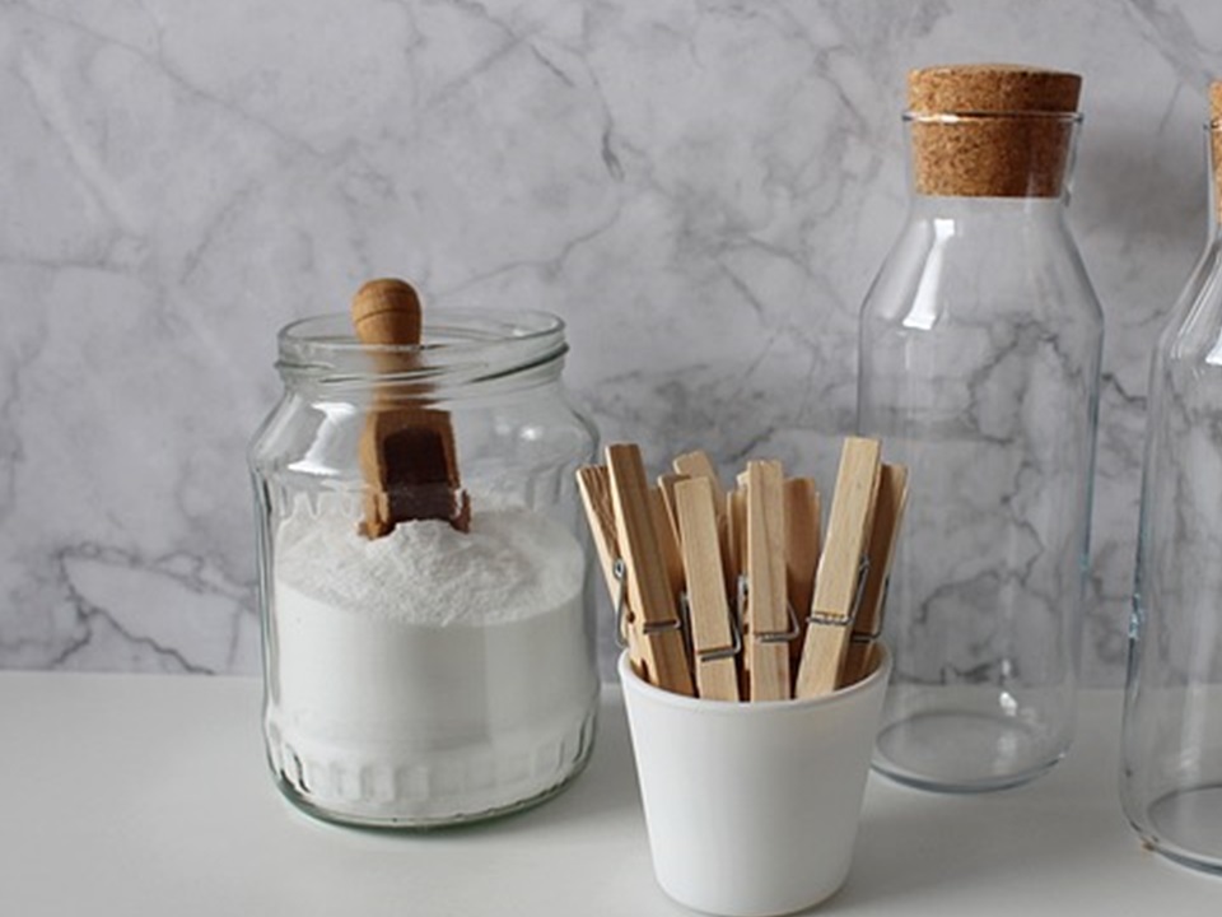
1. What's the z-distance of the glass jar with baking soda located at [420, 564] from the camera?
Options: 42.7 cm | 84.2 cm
84.2 cm
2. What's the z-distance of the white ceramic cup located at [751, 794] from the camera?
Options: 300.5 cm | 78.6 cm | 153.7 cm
78.6 cm
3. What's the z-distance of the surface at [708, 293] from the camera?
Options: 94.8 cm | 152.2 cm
94.8 cm
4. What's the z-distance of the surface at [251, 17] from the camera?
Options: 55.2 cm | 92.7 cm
92.7 cm
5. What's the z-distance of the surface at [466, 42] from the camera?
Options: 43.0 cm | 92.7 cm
92.7 cm
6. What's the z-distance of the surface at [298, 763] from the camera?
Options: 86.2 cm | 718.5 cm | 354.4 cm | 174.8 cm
86.2 cm
